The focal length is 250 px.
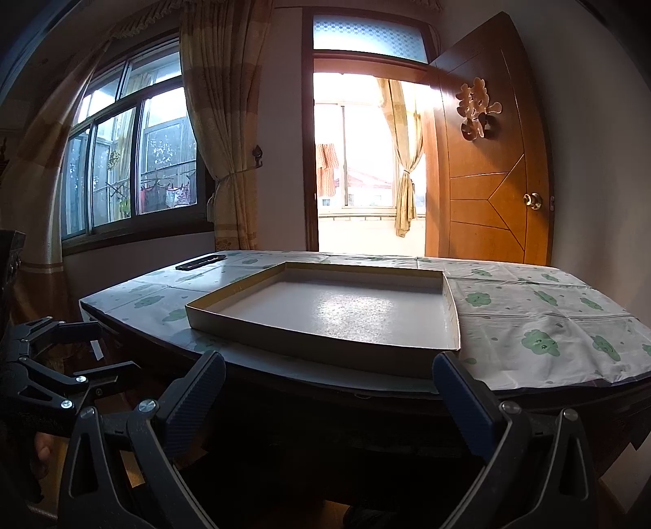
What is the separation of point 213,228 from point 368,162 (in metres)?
2.190

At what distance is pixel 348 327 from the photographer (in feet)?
0.875

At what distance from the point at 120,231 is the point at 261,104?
45.80 inches

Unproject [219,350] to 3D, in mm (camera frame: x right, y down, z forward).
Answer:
(-104, 66, 216)

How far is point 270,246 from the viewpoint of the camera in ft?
4.229

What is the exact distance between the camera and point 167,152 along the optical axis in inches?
45.65

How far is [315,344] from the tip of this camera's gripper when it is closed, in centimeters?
7.6

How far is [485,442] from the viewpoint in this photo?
0.054 m

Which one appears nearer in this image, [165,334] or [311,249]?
[165,334]

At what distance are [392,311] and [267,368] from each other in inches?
6.83

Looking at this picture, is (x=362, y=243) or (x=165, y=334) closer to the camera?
(x=165, y=334)

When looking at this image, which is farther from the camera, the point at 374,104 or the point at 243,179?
the point at 374,104

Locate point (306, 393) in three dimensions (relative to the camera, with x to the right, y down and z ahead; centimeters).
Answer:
(-1.6, 8.3, 17.0)

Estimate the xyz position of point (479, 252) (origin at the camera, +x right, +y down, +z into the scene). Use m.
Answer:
(0.710, -0.136, 1.021)

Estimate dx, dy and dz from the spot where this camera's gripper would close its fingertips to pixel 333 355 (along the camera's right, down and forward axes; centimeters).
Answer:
(0.3, 2.4, 6.8)

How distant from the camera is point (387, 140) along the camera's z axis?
8.653 ft

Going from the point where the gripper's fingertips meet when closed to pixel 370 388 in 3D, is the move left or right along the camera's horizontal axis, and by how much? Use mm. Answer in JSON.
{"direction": "right", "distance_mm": 29}

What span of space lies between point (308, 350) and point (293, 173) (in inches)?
46.61

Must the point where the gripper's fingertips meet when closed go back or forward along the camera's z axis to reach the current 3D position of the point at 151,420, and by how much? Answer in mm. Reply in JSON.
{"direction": "back", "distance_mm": 78}

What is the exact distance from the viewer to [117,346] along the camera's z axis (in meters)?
0.268

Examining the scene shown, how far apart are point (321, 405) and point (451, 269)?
1.488 feet

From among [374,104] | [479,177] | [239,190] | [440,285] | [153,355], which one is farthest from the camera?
[374,104]

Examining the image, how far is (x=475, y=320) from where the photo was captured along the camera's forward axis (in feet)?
0.848

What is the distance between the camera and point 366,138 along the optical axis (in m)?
2.620

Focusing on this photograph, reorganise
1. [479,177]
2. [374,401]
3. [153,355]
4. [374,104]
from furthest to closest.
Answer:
[374,104] > [479,177] > [153,355] > [374,401]

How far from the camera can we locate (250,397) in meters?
0.185

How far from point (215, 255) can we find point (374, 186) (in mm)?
2509
